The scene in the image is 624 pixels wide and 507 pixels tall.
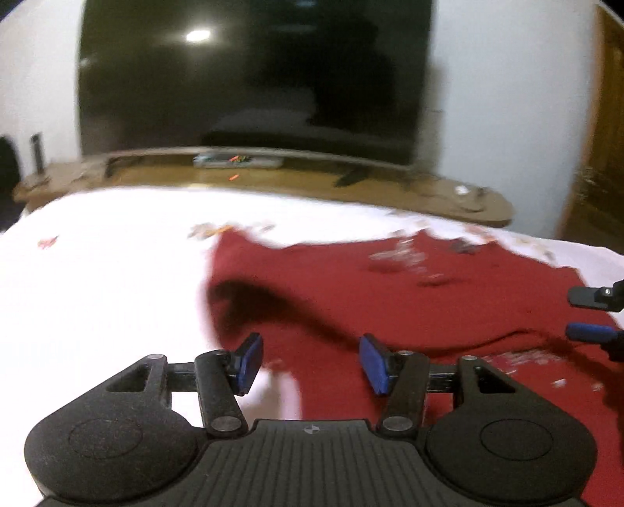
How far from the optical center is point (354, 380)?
0.572 ft

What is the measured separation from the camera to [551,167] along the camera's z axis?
0.976 metres

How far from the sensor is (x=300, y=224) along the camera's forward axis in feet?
1.214

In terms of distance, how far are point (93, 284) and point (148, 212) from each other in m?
0.161

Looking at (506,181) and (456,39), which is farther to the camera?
(506,181)

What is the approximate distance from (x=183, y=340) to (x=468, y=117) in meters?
1.210

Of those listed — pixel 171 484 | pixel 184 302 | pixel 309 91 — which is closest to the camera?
pixel 171 484

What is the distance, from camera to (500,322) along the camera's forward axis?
0.235 metres

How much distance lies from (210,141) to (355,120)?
0.435 m

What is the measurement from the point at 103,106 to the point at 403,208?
102.3 centimetres

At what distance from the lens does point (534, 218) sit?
1132 mm

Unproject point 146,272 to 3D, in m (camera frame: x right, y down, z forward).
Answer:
(-0.160, 0.000, 0.252)

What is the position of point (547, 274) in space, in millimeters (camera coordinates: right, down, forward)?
(340, 3, 326)

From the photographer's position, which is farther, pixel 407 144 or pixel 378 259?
pixel 407 144

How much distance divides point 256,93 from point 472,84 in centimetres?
81.8

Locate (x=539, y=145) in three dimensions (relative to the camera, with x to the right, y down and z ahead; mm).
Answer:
(1020, -571, 932)

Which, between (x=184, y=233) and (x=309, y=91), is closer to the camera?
(x=184, y=233)

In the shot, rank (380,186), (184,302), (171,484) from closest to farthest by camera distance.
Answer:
1. (171,484)
2. (184,302)
3. (380,186)

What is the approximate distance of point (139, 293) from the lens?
229 mm

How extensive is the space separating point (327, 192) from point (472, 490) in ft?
2.453

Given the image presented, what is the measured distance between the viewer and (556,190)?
40.65 inches

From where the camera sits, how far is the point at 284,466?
0.049 meters

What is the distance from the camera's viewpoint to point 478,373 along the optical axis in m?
0.084
